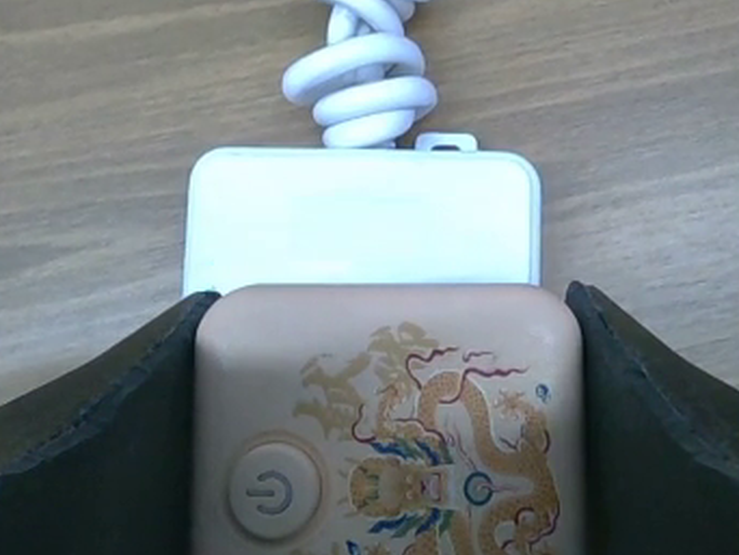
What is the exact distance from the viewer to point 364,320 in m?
0.121

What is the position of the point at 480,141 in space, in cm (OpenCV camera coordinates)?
(2.8, -3.4, 21.0)

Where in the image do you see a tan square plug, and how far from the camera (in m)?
(390, 508), 0.119 m

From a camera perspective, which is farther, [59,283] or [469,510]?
[59,283]

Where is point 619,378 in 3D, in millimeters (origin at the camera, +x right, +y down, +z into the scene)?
(32, 13, 110)

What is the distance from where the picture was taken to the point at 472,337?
12.1 centimetres

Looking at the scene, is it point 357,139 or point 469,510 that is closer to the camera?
point 469,510

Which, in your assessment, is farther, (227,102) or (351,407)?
(227,102)

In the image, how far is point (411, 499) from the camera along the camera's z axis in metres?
0.119

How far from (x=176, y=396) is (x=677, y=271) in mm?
129

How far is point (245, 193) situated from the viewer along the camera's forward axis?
7.16 inches

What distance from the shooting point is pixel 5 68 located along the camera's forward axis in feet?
0.761

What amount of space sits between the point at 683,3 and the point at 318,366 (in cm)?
14.3

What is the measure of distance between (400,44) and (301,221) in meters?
0.050

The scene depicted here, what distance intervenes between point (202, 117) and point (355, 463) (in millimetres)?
129

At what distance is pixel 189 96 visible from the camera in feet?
0.732

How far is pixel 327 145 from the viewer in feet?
0.660

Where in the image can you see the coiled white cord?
[359, 3]

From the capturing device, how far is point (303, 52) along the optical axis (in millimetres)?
218
